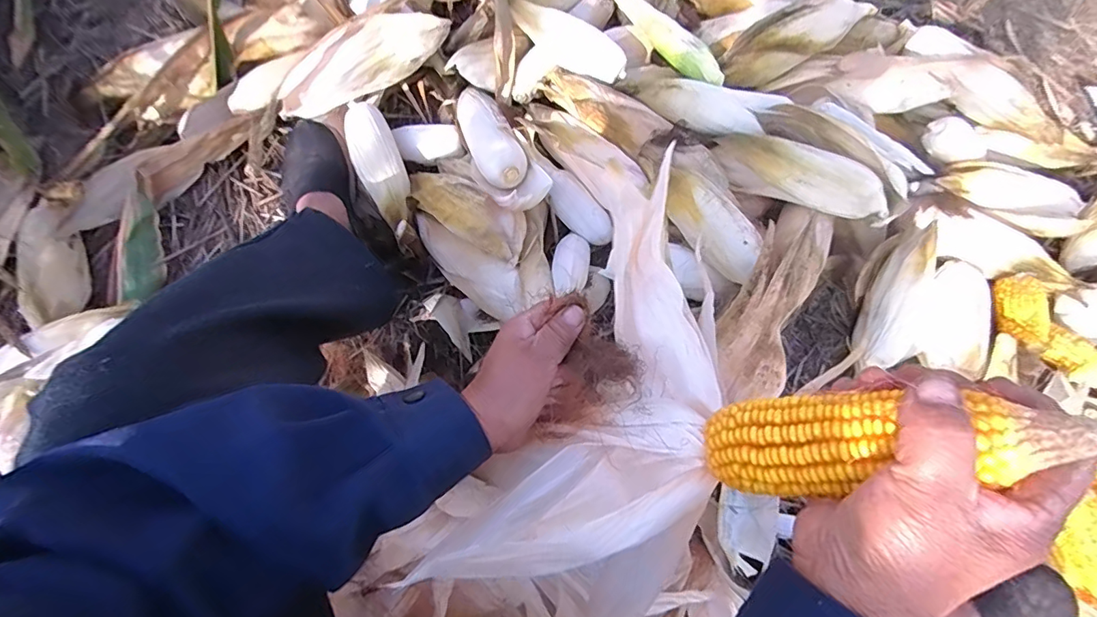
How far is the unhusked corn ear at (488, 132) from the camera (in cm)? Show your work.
Endpoints: (462, 91), (516, 186)
Real size ≈ 14.0 cm
Apparent size = √((516 − 462)² + (186 − 91)²) = 109 px
Focal length ≈ 500 px
Distance from the camera = focal length × real size / apparent size = 500 × 14.0 / 109 = 64.2 cm
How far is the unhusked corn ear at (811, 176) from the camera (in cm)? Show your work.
Endpoints: (711, 150), (886, 196)
Real size ≈ 21.5 cm
Apparent size = √((886 − 711)² + (196 − 150)²) = 181 px
Distance from the camera = focal length × real size / apparent size = 500 × 21.5 / 181 = 59.4 cm
